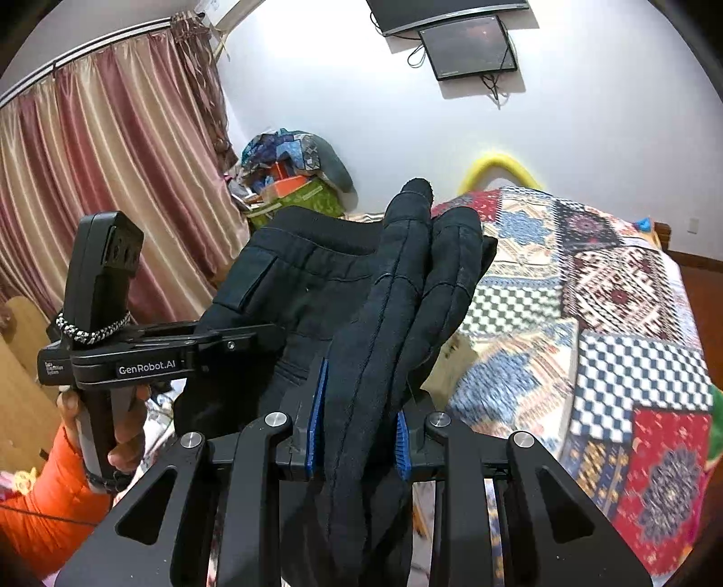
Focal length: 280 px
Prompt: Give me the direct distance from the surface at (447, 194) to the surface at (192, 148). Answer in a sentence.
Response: The real-world distance between the surface at (447, 194) and the surface at (192, 148) is approximately 1.64 metres.

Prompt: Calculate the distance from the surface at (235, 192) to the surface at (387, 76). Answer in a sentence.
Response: A straight line from the surface at (235, 192) to the surface at (387, 76) would be 1.21 metres long.

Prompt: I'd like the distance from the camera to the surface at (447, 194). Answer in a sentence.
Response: The range from the camera to the surface at (447, 194) is 1.39 metres.

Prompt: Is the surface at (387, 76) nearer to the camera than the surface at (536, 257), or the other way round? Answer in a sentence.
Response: For the surface at (536, 257) versus the surface at (387, 76), closer to the camera is the surface at (536, 257).

